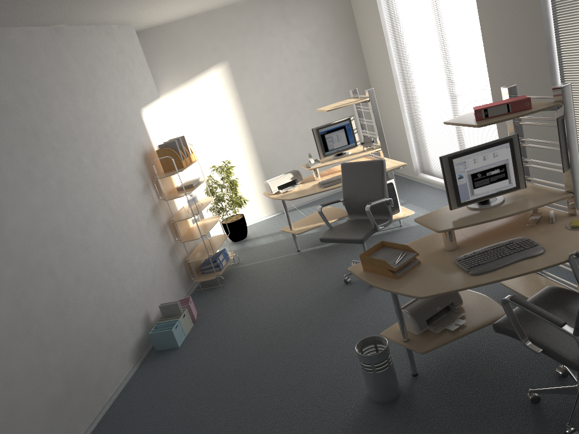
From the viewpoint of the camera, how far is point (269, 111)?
23.6ft

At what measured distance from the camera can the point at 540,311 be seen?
2363 mm

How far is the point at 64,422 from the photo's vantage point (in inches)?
142

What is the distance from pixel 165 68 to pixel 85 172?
2.80 meters

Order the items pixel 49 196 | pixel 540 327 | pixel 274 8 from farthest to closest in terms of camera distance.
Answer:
pixel 274 8 → pixel 49 196 → pixel 540 327

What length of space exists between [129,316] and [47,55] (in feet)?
7.79

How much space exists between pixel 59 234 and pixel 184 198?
2.23m

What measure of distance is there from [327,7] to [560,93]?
481 cm

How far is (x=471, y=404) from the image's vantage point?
2.96 meters

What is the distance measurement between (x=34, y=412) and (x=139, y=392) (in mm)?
891

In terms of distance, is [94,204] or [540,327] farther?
[94,204]

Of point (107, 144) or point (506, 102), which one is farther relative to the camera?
point (107, 144)

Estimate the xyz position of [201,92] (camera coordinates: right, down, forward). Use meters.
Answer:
(-1.22, -1.72, 6.90)

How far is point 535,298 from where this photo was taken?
2823mm

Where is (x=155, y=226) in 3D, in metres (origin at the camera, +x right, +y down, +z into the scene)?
(-1.42, 0.10, 5.32)

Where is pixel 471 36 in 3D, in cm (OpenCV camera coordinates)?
(189, -187, 519)

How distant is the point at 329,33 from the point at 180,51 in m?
2.12

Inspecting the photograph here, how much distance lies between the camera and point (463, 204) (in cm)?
331

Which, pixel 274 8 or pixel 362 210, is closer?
pixel 362 210

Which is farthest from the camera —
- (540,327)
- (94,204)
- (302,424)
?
(94,204)

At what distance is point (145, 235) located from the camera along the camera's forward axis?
5.11m

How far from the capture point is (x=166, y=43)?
6.64 metres

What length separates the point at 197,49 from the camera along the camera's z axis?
6758mm
